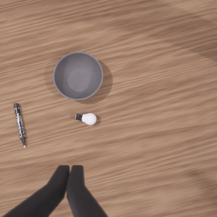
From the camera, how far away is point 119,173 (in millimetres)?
370

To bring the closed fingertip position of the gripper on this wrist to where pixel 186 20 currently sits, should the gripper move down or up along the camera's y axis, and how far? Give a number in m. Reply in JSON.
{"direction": "up", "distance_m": 0.233}

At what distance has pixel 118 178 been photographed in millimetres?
369

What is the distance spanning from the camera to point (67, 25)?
0.414m

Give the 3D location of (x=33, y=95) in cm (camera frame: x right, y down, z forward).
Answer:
(-15.9, -2.7, 38.7)

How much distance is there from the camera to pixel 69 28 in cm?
41.3

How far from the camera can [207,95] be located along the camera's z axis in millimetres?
400

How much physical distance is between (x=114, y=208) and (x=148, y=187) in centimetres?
7.7

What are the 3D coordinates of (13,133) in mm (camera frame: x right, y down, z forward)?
(-196, 52, 374)

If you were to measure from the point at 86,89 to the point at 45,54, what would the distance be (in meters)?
0.122

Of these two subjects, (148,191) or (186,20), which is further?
(186,20)

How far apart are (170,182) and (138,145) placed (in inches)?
3.60

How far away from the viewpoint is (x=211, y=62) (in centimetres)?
41.2

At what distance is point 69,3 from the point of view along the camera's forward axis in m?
0.422

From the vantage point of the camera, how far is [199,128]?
0.389m

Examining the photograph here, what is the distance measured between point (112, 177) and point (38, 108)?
20.4 centimetres

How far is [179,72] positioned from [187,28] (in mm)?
101

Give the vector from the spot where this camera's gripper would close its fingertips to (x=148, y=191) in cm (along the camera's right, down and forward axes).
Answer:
(10.0, 12.1, 25.3)

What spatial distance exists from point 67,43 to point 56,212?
0.346m

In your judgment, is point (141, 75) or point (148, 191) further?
point (141, 75)

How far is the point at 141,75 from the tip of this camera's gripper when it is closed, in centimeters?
32.0

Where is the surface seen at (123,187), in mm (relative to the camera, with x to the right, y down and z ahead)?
(29, 154, 367)

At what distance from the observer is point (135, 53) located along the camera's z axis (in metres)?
0.409
